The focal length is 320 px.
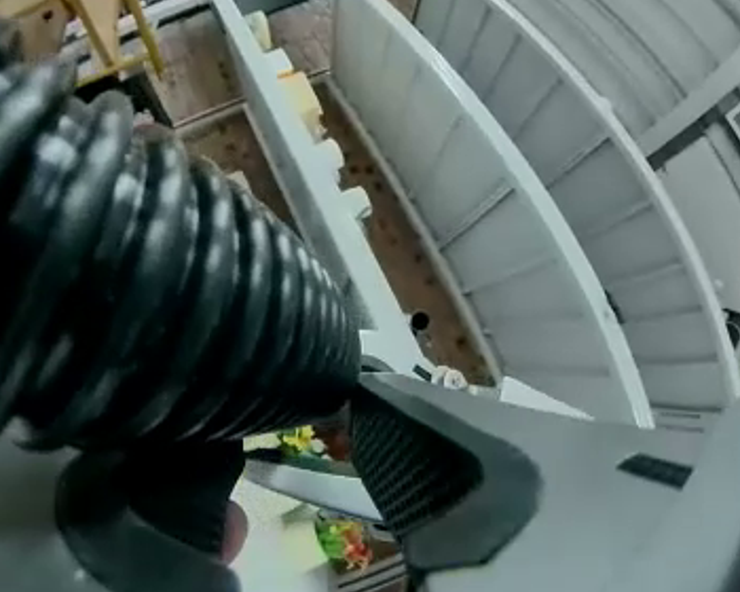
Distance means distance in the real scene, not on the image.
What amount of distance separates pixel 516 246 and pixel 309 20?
1.704 metres

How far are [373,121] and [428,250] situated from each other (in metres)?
0.574

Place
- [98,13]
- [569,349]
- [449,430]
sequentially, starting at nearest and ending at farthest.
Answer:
[449,430]
[98,13]
[569,349]

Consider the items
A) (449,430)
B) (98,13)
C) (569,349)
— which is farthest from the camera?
(569,349)

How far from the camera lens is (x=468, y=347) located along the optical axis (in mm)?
1283

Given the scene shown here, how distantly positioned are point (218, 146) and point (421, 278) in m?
1.059

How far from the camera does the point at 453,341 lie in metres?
1.278

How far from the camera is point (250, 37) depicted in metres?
0.615

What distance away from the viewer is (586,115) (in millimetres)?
818

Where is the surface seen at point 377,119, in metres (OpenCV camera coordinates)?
(0.052, -0.685, 1.140)

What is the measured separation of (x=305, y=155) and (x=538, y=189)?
527 millimetres

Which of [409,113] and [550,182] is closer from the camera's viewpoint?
[409,113]

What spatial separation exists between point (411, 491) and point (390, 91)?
112.8 centimetres

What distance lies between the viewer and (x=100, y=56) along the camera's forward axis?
43.1 centimetres

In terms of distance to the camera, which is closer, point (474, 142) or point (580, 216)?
point (474, 142)

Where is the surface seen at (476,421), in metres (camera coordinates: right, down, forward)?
(0.026, 0.031, 0.080)

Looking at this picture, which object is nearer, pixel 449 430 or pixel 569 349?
pixel 449 430

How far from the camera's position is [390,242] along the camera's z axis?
1289mm

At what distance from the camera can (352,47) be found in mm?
971

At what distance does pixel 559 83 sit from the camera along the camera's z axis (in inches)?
32.51

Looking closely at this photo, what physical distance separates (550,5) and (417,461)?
2458 mm

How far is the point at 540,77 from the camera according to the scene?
2.847 feet

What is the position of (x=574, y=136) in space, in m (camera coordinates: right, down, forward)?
(0.686, -0.471, 0.905)
